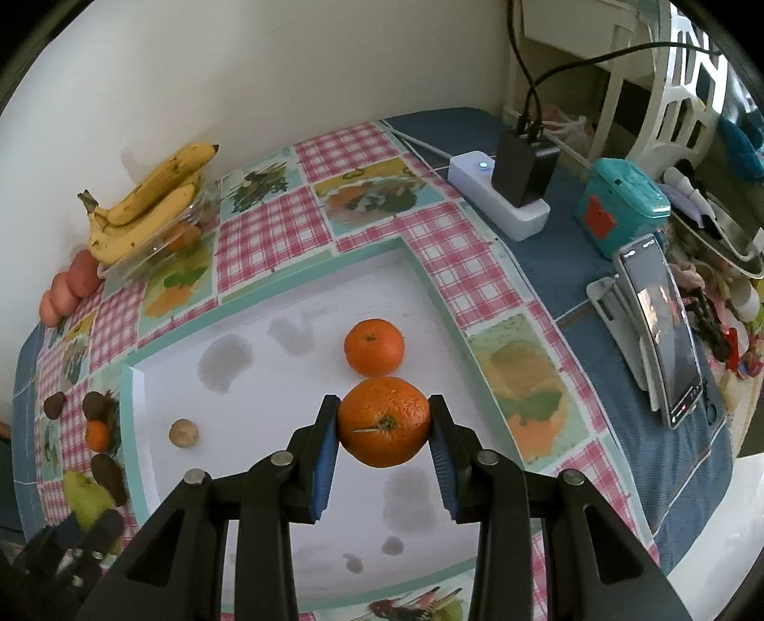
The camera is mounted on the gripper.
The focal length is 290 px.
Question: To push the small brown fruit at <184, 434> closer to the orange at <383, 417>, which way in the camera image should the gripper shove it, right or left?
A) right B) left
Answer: A) right

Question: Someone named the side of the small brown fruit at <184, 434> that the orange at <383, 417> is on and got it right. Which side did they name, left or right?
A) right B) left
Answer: A) right

